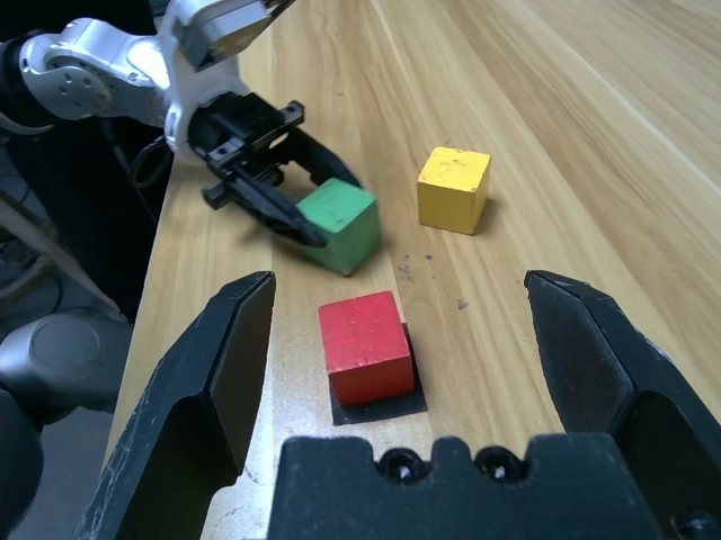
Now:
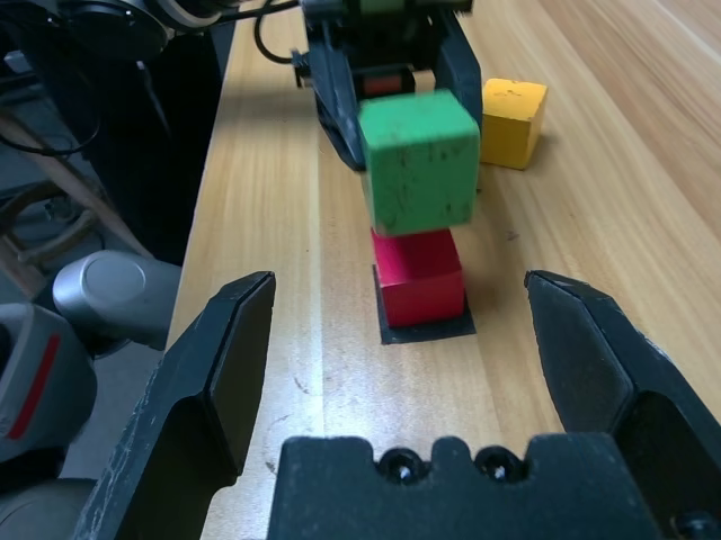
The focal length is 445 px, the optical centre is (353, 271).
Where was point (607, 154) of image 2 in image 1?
[550, 218]
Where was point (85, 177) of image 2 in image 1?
[42, 222]
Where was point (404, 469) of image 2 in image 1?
on the gripper
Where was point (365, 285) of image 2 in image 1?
[317, 360]
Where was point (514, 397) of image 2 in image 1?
hidden
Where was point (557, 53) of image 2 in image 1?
[501, 115]
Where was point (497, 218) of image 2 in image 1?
[447, 286]
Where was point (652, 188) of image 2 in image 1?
[593, 252]
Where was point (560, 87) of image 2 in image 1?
[505, 149]
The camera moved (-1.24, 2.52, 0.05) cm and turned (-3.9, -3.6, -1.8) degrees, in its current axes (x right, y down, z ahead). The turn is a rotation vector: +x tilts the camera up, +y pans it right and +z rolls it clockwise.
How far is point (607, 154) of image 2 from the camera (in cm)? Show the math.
Match in image 1: (550, 218)
Lens distortion: small
Corrected for the turn = (550, 218) rotated by (3.9, 3.6, 1.8) degrees = (589, 192)
Parallax in y = 192 − 154 = 38 px
Pixels from centre = 192 − 271 = -79 px
Depth = (focal length × move down − pixels from centre × move ahead) / parallax = (445 × 2.52 − (-79) × 0.05) / 38 = (1121.4 − (-3.95)) / 38 = 1125.35 / 38 = 29.6 cm
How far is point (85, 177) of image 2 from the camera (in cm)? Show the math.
Match in image 1: (42, 222)
Lens distortion: small
Corrected for the turn = (42, 222) rotated by (3.9, 3.6, 1.8) degrees = (81, 185)
Parallax in y = 185 − 177 = 8 px, too small to triangulate
Estimated depth ≈ 129.6 cm
